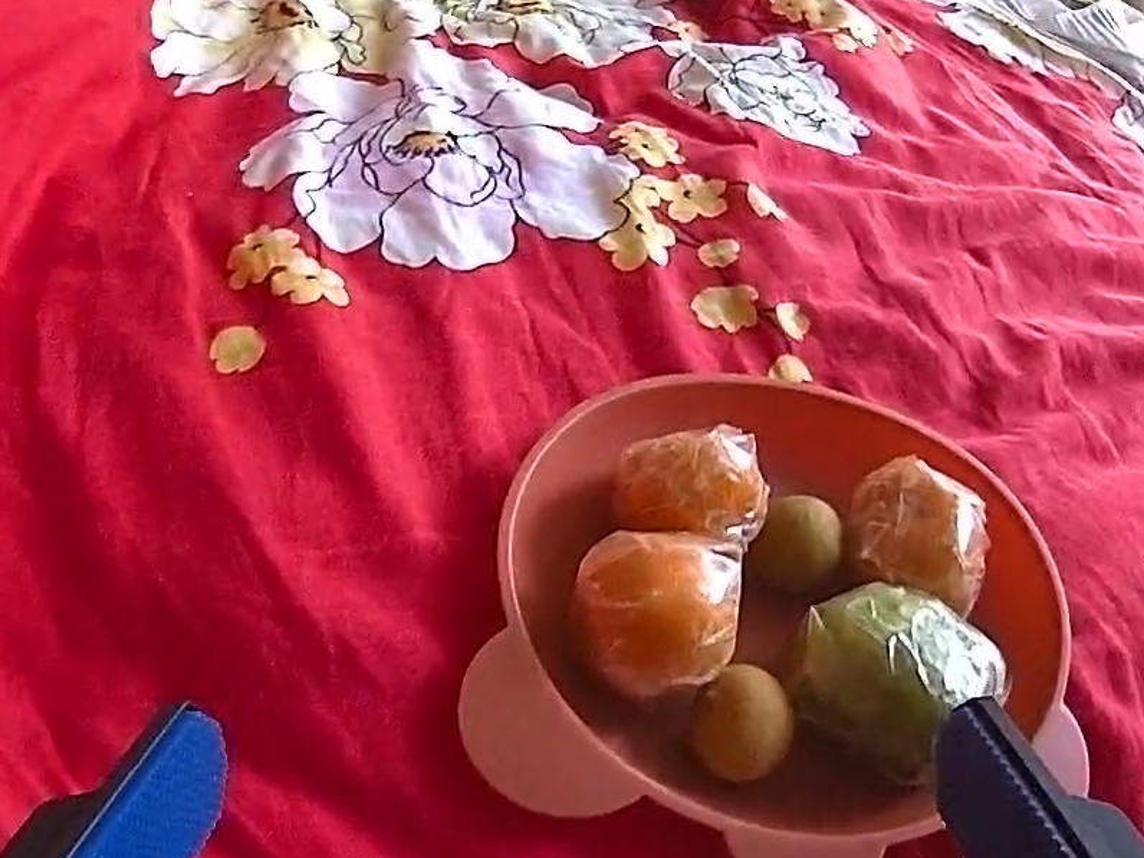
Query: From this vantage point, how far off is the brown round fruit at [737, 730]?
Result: 0.194 m
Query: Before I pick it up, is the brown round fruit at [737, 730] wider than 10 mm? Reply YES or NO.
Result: YES
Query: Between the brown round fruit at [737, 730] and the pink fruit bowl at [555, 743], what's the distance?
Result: 0.042 m
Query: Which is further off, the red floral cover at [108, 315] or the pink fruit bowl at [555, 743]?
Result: the red floral cover
